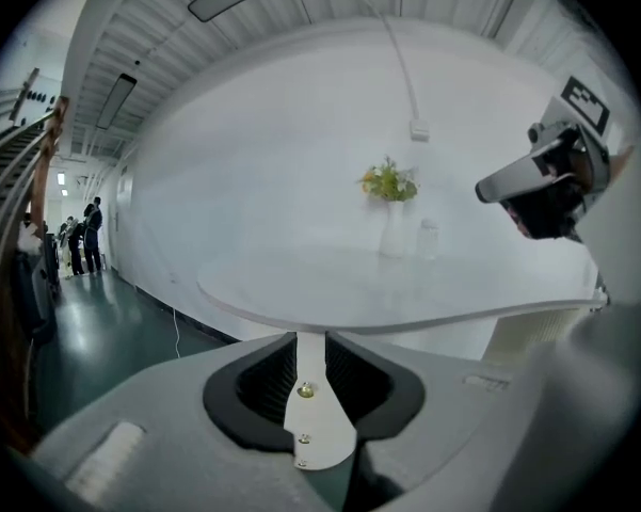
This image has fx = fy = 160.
I'd like the distance from the camera to the surface at (300, 130). (in centimetres) Format: JSON
=> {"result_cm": 71.7}
I'd like the distance from the camera to the surface at (270, 139). (in centimetres) Format: JSON
=> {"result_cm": 75.9}
I'd like the distance from the camera to the surface at (346, 239). (in centimetres) Format: JSON
=> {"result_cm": 72.8}
I'd like the distance from the camera to the surface at (173, 315). (in centimetres) Format: JSON
=> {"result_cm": 114.7}
I'd like the distance from the camera to the surface at (180, 214). (in centimetres) Format: JSON
=> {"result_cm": 99.1}
